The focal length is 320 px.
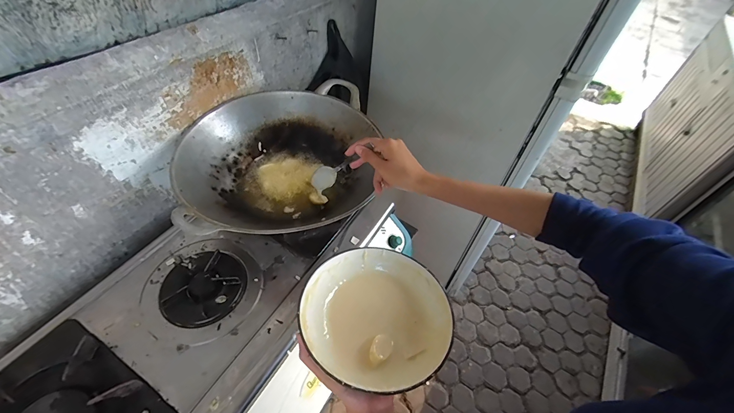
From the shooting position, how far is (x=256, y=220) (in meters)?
0.559

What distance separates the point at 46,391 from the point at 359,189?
1.810 ft

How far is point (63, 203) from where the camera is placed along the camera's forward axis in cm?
50.0

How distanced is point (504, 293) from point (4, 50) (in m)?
1.772

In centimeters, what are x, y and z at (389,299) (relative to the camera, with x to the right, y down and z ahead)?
(3.0, 12.1, 41.8)

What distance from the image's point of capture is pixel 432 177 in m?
0.437

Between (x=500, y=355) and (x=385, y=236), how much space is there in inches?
40.88

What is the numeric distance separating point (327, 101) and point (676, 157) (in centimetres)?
198.0

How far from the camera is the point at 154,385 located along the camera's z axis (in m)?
0.459

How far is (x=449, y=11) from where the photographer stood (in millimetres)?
765

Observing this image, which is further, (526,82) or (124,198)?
(526,82)

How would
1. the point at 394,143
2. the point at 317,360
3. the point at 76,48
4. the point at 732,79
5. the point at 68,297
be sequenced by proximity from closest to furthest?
the point at 317,360, the point at 394,143, the point at 76,48, the point at 68,297, the point at 732,79

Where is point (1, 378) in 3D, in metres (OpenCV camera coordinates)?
(-0.495, 0.234, 0.434)

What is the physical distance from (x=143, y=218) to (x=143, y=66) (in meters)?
0.288

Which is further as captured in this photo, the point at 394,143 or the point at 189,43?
the point at 189,43

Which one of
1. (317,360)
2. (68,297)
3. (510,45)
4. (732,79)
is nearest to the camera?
(317,360)

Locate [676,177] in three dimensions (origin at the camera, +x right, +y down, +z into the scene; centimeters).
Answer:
(154.6, -14.7, 160.0)

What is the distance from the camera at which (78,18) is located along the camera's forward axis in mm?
484

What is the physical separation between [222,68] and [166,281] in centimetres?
41.1

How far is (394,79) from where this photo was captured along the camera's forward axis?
3.113ft

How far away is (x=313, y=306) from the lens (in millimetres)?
372

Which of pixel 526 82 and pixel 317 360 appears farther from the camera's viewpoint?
pixel 526 82

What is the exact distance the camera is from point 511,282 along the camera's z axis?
1629mm
